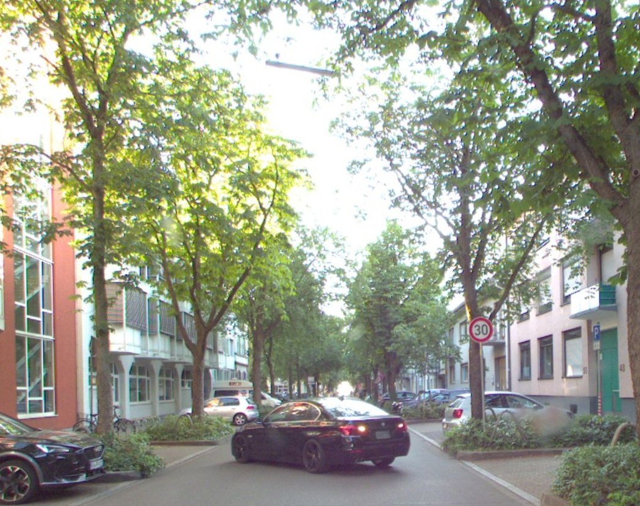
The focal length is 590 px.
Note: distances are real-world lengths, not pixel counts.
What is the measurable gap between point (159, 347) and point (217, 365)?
14.1 metres

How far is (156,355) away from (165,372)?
20.4 feet

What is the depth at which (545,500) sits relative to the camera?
6.76m

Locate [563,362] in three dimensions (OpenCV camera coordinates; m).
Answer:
(10.30, 4.41, 23.43)

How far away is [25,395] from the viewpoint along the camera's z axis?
70.0ft

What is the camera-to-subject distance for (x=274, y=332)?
3786 centimetres

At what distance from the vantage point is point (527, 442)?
40.8 ft

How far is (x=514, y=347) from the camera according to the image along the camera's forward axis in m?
30.4

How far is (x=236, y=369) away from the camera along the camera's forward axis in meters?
57.8

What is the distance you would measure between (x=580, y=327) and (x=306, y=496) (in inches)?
683

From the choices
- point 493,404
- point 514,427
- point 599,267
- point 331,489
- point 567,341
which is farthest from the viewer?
point 567,341

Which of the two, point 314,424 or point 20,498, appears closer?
point 20,498

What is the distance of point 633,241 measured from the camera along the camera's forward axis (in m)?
6.37

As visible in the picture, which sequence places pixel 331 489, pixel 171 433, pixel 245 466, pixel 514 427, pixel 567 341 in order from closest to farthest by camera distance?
1. pixel 331 489
2. pixel 245 466
3. pixel 514 427
4. pixel 171 433
5. pixel 567 341

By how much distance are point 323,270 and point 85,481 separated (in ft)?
73.5

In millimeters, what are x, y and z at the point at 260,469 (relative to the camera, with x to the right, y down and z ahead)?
(-1219, 4352, 11765)

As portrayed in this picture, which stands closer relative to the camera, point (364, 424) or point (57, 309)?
point (364, 424)

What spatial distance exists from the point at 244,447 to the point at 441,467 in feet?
15.3

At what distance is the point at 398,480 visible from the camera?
942 centimetres

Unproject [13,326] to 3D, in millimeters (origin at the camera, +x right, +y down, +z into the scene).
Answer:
(-9951, 2562, 21062)

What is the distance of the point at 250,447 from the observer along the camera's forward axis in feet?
42.5

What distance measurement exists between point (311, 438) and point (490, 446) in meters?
4.35
